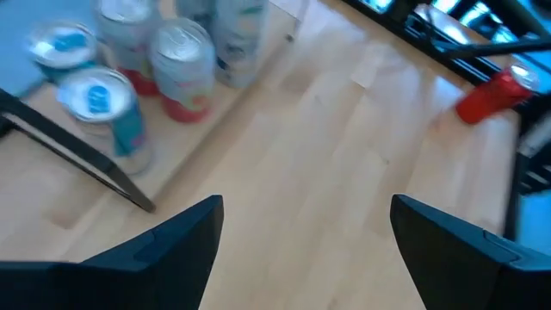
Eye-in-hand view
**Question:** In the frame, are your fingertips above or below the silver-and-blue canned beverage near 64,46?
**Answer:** In the frame, the fingertips are below the silver-and-blue canned beverage near 64,46.

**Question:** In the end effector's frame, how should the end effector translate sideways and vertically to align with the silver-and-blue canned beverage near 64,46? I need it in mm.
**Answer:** The sideways and vertical offset from the gripper's axis to the silver-and-blue canned beverage near 64,46 is 182 mm left and 64 mm up.

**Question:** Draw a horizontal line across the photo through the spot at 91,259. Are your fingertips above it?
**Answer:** Yes.

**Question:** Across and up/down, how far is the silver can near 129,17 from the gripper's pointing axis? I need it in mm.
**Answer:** Aligning the claw with the silver can near 129,17 in gripper coordinates takes 156 mm left and 92 mm up.

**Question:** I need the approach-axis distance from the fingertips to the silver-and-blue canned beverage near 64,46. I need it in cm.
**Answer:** 14.2 cm or so.

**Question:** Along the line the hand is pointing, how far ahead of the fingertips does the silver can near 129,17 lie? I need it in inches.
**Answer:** Roughly 8.0 in.

